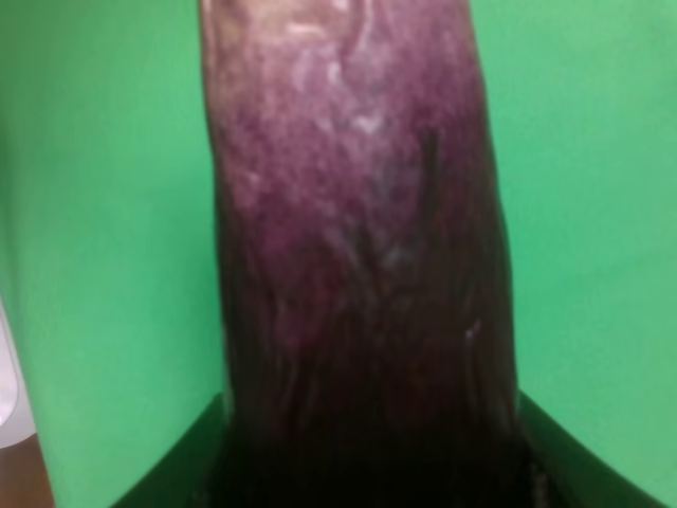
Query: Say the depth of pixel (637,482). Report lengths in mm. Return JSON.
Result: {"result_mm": 347}
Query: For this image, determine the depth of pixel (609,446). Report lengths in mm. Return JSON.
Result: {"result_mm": 341}
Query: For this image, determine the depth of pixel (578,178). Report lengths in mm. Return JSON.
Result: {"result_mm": 313}
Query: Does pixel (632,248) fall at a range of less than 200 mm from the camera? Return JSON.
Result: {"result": false}
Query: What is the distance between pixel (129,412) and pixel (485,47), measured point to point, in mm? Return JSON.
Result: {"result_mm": 242}
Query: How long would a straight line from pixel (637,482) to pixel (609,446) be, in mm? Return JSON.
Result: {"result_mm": 28}
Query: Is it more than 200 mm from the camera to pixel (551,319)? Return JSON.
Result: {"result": true}
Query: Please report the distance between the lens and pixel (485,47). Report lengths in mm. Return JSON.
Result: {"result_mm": 298}
